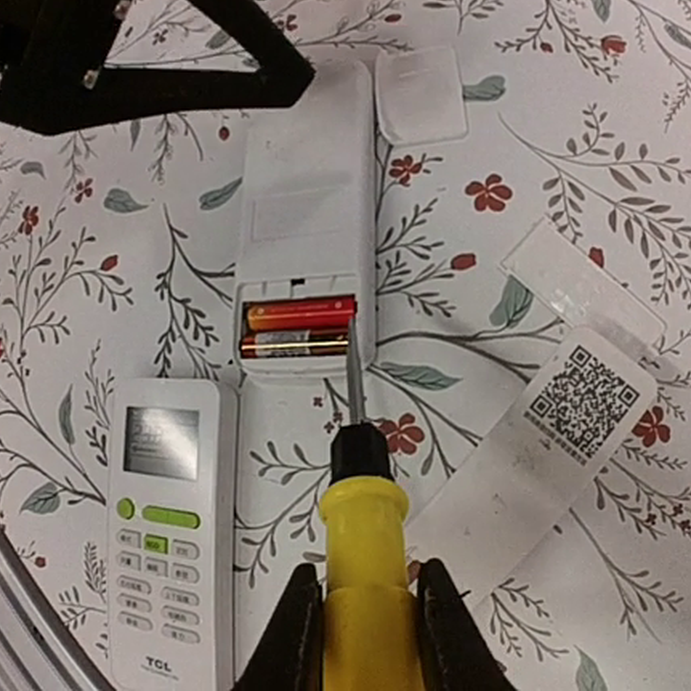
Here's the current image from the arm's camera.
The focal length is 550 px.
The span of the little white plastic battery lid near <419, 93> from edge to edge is 4 cm.
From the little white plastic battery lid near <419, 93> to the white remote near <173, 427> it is 17 cm.
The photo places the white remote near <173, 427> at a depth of 20 cm.
